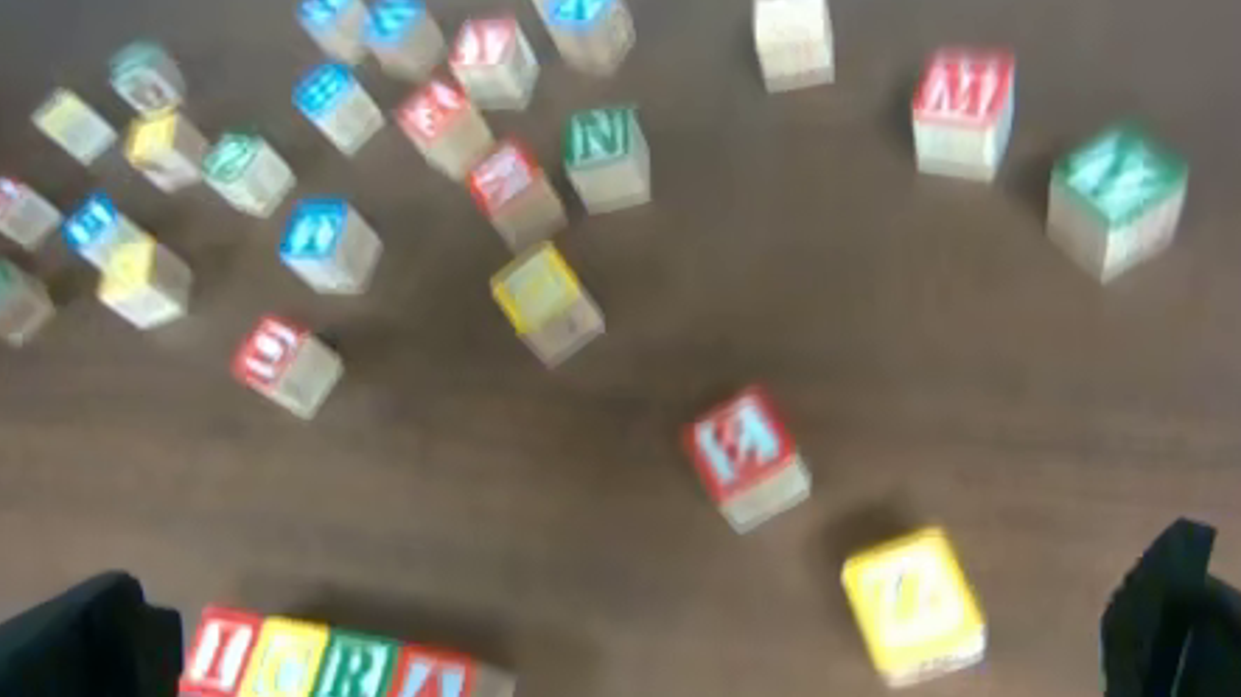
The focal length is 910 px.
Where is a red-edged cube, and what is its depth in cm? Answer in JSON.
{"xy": [962, 107], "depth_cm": 34.2}
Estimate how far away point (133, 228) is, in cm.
51.5
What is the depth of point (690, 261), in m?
0.388
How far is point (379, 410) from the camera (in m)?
0.405
